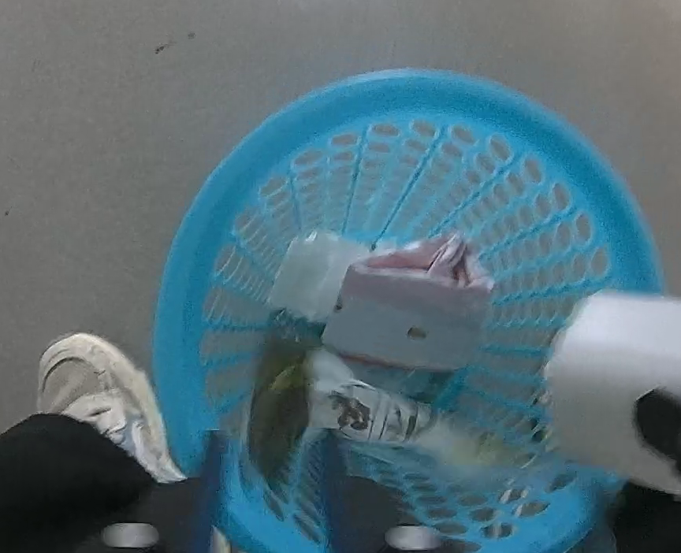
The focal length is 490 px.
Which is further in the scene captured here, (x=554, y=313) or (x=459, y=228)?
(x=459, y=228)

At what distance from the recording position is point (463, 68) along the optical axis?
0.510 metres

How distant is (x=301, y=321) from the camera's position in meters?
0.424

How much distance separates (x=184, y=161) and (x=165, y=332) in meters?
0.306

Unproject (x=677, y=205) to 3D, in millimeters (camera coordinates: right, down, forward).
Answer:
(449, -105, 523)

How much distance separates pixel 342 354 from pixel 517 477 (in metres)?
0.194

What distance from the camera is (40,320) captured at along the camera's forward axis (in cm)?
43.5

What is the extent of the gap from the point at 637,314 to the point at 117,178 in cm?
47.2

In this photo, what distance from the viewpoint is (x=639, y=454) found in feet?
0.438

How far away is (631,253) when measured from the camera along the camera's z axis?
240 millimetres

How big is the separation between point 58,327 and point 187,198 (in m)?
0.191

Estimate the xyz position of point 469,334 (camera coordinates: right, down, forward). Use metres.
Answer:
(0.109, 0.047, 0.397)

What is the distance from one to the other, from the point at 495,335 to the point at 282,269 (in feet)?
0.627

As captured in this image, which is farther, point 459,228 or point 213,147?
point 213,147

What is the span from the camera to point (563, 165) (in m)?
0.244

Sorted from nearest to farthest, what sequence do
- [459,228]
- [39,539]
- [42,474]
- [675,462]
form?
[675,462], [39,539], [42,474], [459,228]

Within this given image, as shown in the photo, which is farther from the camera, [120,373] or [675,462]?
[120,373]

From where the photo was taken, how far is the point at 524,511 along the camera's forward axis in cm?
24.6

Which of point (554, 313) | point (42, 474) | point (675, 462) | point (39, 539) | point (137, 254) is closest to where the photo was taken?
point (675, 462)

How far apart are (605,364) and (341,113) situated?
0.170 m

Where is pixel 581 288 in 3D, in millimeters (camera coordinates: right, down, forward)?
(157, 4, 288)

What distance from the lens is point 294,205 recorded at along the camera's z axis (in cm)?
30.7

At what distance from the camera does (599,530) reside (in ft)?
0.699
